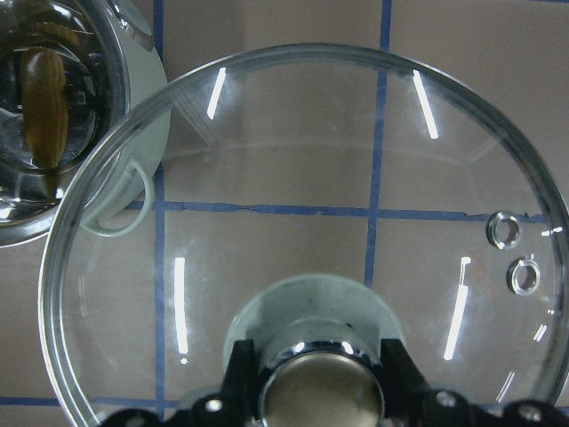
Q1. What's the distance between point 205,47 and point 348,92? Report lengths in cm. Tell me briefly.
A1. ~15.7 cm

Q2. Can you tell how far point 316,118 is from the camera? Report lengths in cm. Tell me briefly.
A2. Roughly 44.3 cm.

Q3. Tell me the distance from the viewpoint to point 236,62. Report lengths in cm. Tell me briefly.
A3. Estimated at 18.1 cm.

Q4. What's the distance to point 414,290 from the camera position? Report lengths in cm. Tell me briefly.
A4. That's 47.8 cm.

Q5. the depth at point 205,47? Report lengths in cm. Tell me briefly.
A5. The depth is 43.4 cm.

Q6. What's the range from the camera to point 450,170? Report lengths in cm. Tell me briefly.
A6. It's about 45.7 cm away.

